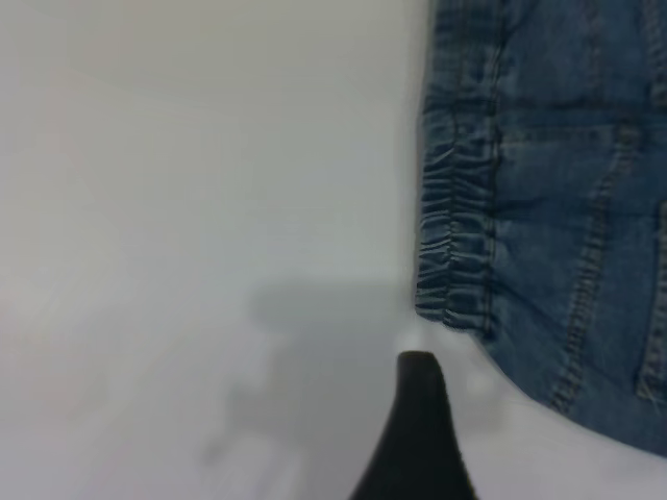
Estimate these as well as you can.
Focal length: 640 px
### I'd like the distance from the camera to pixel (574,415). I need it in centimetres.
Close to 37 centimetres.

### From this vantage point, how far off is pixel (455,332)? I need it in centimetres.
It's about 38 centimetres away.

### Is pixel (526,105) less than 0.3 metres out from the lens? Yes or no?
No

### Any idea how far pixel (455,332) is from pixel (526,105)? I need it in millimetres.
The distance is about 140 millimetres.

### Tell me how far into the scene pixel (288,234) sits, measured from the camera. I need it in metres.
It's 0.39 metres away.

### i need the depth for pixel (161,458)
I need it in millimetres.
The camera is 379 millimetres from pixel (161,458).

